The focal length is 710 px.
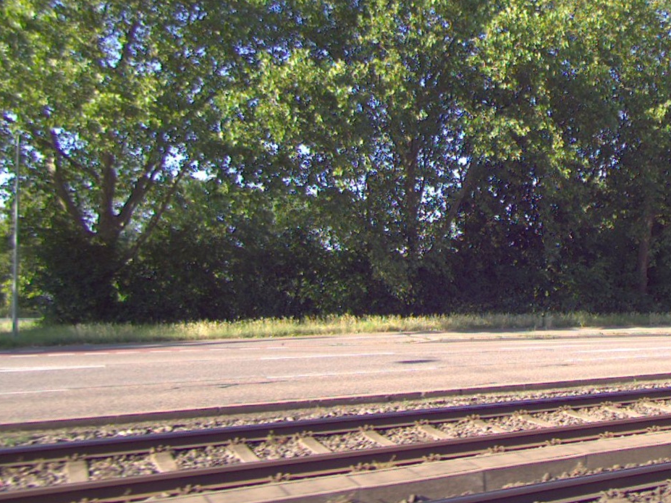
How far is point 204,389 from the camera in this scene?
32.4 ft

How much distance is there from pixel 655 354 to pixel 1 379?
37.6ft

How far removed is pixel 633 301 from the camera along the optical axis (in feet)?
105

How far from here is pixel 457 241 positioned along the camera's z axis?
32654 mm

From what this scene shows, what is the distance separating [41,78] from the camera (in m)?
19.4

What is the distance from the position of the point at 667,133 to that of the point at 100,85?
82.2 ft

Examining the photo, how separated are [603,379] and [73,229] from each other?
21545 millimetres

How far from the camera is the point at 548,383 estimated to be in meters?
9.56

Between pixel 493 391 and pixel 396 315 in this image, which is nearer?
pixel 493 391

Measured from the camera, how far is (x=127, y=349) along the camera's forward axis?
1734 centimetres

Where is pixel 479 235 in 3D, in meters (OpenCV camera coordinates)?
(6.53, -0.71, 31.70)

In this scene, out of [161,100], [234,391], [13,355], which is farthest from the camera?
[161,100]

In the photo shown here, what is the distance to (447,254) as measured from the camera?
30.4 meters

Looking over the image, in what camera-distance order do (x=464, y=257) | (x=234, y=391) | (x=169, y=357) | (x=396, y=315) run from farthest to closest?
(x=464, y=257), (x=396, y=315), (x=169, y=357), (x=234, y=391)

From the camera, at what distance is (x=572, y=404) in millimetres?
8427

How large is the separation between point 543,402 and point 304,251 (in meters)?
21.1

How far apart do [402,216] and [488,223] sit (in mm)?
5276

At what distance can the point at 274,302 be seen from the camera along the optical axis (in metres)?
28.4

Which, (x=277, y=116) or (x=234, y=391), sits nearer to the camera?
(x=234, y=391)

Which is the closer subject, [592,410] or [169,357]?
[592,410]

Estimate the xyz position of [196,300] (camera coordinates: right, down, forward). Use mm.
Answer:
(-5266, 1880, 29228)

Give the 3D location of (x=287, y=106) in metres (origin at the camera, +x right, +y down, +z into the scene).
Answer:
(-1.30, -4.03, 21.29)

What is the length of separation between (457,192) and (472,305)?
4702 mm
